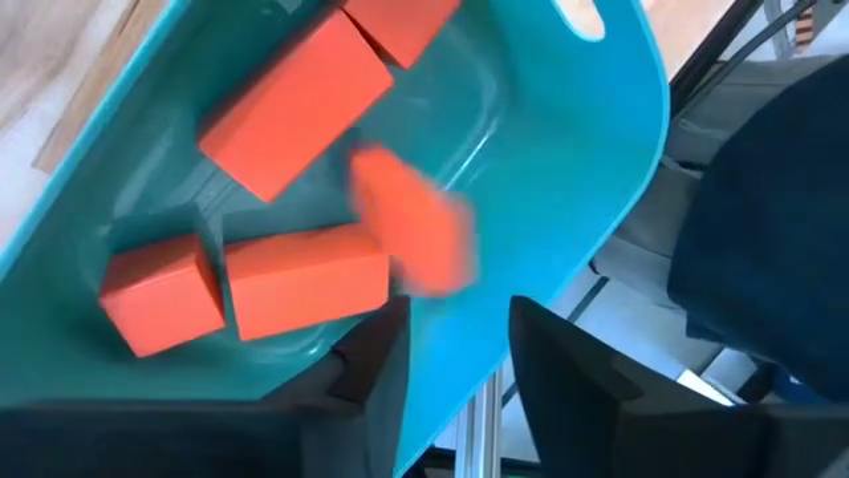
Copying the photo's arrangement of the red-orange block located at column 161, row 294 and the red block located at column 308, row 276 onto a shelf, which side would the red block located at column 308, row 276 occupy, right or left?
right

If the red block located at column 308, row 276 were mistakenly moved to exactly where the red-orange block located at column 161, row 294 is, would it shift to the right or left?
left

